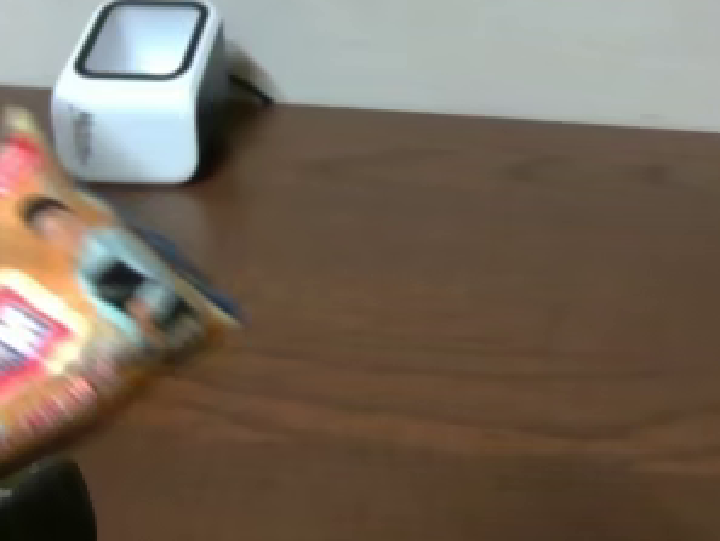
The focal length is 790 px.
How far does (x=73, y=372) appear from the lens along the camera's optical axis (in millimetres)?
328

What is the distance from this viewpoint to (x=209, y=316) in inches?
15.25

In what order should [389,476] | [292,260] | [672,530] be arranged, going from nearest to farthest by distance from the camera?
[672,530]
[389,476]
[292,260]

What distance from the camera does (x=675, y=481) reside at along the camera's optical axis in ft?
0.958

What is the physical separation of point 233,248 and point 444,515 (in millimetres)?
212

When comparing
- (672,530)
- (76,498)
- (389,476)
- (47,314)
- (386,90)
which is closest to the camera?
(76,498)

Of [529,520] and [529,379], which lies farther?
[529,379]

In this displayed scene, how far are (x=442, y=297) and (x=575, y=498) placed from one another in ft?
0.449

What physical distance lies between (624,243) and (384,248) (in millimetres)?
137

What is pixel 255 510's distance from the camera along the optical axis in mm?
298

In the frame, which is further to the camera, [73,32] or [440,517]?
[73,32]

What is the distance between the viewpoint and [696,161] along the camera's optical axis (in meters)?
0.515

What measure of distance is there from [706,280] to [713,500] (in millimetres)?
152

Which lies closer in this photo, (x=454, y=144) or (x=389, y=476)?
(x=389, y=476)

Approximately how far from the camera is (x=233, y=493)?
0.306 m

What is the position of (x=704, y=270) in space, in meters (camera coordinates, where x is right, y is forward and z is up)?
(0.189, 0.409, 0.000)

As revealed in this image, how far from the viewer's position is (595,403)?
1.083 feet

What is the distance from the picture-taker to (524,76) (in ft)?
1.856

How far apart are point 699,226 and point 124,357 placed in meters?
0.320

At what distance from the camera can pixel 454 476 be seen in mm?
304

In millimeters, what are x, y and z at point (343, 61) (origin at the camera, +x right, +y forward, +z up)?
(-11, 590, 156)

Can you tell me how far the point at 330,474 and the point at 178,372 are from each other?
0.094 meters

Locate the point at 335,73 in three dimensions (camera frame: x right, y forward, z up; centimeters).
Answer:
(-1.6, 59.7, 14.8)
